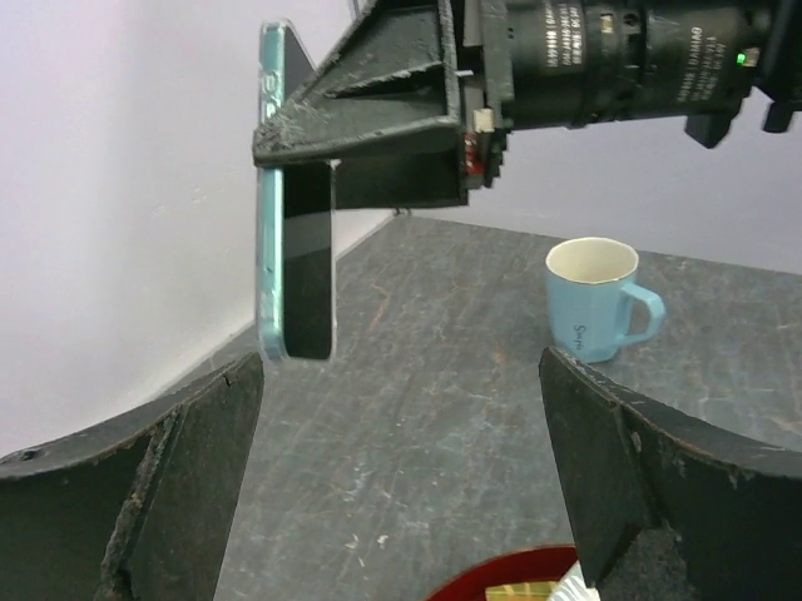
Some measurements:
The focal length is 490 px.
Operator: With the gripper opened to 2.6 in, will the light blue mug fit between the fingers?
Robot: no
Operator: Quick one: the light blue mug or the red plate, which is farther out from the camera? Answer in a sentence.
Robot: The light blue mug is further away.
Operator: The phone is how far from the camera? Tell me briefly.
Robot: Around 7.9 in.
